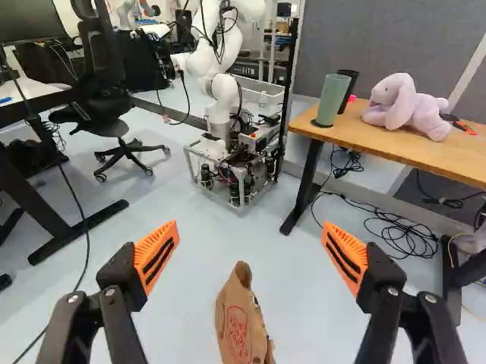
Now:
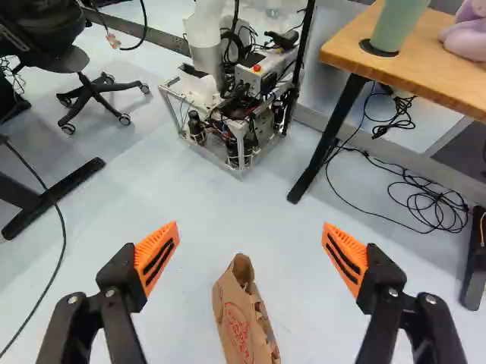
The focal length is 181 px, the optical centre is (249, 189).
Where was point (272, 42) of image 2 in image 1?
[263, 121]
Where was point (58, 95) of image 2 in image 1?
[95, 152]
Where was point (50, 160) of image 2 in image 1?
[80, 201]
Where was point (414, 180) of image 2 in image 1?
[385, 216]
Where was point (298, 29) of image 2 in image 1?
[280, 113]
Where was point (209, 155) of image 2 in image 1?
[215, 197]
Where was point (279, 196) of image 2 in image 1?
[273, 229]
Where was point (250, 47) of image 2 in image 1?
[249, 123]
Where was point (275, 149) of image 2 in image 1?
[268, 193]
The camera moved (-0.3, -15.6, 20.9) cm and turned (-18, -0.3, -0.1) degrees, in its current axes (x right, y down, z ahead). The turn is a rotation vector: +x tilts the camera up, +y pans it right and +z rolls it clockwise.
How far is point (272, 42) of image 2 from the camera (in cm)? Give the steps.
Same point in image 1: (263, 121)
Lens distortion: small
Corrected for the turn = (263, 121) rotated by (18, 0.3, 0.1) degrees = (267, 45)
Parallax in x = 267 - 272 = -5 px, too small to triangulate
Depth ~ 78.9 cm
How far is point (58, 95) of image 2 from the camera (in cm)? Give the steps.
Same point in image 1: (95, 152)
Lens distortion: too large to triangulate
Depth ~ 135.8 cm
